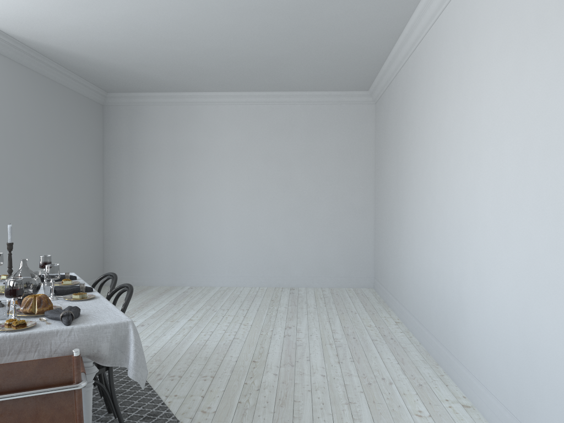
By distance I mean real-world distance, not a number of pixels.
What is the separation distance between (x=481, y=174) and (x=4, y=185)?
17.0 feet

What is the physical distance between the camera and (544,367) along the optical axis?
2520 millimetres

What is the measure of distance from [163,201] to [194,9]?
4304 millimetres

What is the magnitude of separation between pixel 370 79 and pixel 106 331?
6140 millimetres

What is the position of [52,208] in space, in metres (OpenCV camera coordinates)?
(-3.21, -0.04, 6.82)

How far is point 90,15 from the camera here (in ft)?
16.3

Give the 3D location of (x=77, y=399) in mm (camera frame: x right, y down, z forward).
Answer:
(-842, 776, 2015)

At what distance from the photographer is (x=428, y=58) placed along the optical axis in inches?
192

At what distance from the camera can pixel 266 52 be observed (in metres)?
6.17

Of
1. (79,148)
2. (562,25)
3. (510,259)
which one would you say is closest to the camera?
(562,25)

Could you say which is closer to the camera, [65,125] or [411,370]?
[411,370]

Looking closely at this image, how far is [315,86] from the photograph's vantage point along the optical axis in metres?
7.94

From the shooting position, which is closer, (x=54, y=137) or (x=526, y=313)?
(x=526, y=313)

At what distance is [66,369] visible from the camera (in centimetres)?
198

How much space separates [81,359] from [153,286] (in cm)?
634

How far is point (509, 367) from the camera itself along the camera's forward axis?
2954 millimetres

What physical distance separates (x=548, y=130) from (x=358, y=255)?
602 centimetres

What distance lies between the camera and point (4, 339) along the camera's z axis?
215 centimetres

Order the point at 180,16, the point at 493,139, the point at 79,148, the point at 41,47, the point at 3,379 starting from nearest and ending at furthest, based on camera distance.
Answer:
1. the point at 3,379
2. the point at 493,139
3. the point at 180,16
4. the point at 41,47
5. the point at 79,148

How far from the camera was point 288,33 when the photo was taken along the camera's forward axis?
5492 mm

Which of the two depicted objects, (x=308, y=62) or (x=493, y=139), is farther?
(x=308, y=62)

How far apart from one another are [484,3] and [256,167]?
5457 mm

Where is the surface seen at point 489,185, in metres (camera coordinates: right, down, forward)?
(1.39, -0.18, 3.27)
